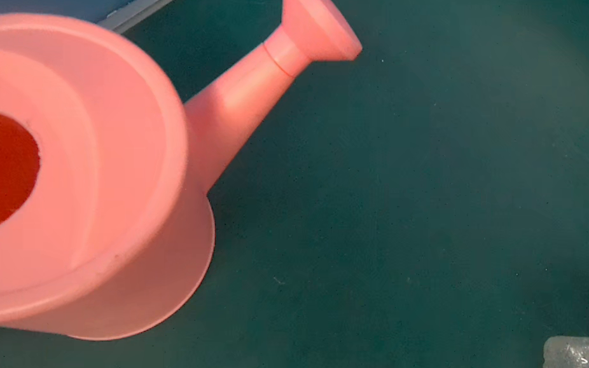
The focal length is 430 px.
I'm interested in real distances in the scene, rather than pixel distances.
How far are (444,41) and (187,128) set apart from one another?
0.234m

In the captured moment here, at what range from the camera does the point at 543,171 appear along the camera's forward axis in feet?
0.934

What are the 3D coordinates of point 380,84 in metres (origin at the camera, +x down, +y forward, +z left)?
(-0.065, 0.295, -0.063)

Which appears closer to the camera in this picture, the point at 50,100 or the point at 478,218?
the point at 50,100

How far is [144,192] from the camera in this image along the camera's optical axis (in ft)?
0.475

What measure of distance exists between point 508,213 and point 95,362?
0.821 ft

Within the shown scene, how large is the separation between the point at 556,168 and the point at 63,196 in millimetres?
298

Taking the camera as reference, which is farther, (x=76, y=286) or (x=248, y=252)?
(x=248, y=252)

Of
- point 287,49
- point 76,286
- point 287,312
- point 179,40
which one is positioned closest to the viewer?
point 76,286

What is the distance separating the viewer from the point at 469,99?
29.7 cm

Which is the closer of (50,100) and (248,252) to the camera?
(50,100)

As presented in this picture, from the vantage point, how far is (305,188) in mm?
270

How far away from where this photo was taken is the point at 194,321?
24.6 centimetres

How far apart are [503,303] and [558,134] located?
0.133 meters

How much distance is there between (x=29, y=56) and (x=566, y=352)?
268mm

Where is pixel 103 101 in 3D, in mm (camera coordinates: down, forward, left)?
(-25, 148, 58)

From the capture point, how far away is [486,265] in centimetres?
26.3

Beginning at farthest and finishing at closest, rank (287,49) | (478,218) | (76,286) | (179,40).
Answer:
1. (179,40)
2. (478,218)
3. (287,49)
4. (76,286)

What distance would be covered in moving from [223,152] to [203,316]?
0.301ft

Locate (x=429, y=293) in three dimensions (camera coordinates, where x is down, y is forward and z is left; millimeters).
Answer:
(63, 256, -84)

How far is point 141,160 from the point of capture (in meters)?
0.146

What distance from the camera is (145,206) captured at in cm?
14.4

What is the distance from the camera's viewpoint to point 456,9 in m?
0.320
